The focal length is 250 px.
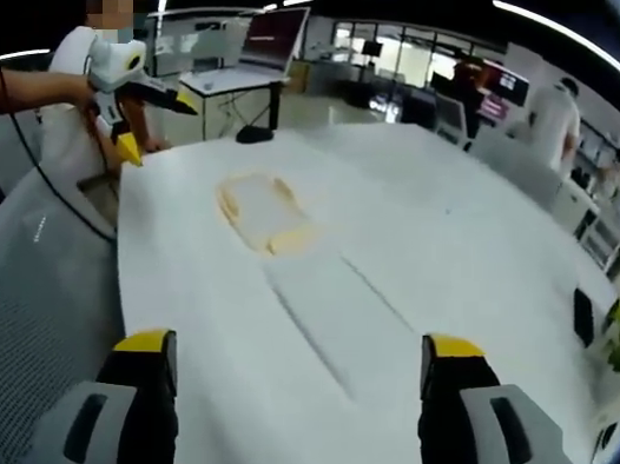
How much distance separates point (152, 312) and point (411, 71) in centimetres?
573.6

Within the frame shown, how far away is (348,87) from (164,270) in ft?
17.381

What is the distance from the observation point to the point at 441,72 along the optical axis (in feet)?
12.768

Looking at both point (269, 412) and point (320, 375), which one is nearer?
point (269, 412)

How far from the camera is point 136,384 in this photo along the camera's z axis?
58 millimetres

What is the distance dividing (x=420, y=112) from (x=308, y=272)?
4447 millimetres

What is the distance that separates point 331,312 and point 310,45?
5.904 meters

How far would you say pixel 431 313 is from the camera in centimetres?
28.3

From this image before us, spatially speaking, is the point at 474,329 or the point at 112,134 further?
the point at 474,329

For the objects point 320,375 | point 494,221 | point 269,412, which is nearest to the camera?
point 269,412

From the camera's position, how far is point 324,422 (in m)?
0.179

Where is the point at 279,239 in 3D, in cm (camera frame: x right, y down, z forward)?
(-4.2, 1.1, 34.7)

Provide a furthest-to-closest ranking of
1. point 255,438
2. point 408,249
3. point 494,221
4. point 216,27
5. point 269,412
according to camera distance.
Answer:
point 216,27, point 494,221, point 408,249, point 269,412, point 255,438

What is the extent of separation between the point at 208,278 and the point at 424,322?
0.272 m

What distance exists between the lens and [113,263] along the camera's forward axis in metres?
0.276

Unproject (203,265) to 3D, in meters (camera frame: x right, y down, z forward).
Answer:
(-0.135, 0.043, 0.294)

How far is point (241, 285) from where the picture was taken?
0.925ft

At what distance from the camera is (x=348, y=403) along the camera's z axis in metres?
0.195

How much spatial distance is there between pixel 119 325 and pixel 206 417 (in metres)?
0.155

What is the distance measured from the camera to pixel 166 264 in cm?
28.4

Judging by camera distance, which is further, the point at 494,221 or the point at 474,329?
the point at 494,221

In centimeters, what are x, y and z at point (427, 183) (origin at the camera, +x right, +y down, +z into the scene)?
(29.1, -11.9, 56.1)

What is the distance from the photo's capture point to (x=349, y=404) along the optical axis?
194 millimetres
